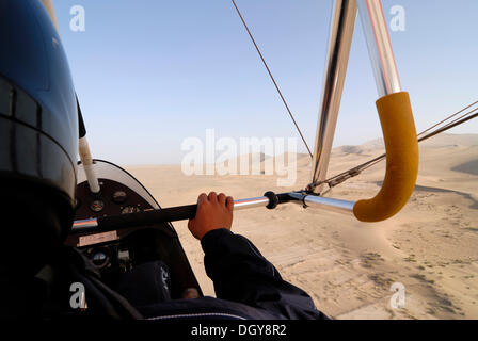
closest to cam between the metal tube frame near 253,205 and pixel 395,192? pixel 395,192
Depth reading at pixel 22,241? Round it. 0.28 m
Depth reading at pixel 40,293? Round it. 0.27 m
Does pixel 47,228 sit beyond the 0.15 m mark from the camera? yes
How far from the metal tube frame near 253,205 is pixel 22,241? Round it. 0.47 m
